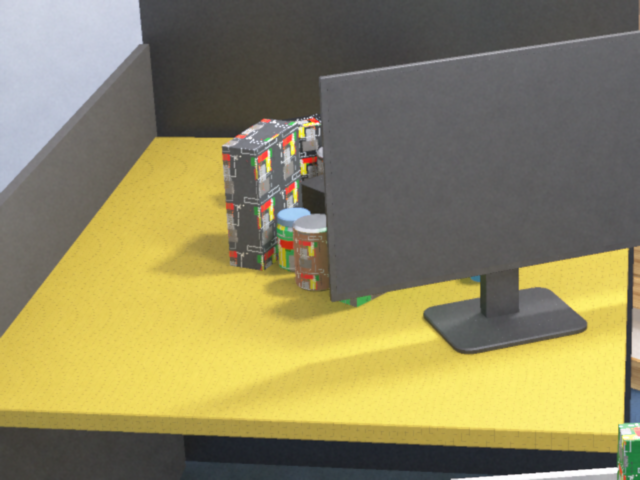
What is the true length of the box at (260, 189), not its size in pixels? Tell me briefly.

Around 0.25 meters, longest side.

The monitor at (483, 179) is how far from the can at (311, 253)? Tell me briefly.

~0.36 meters

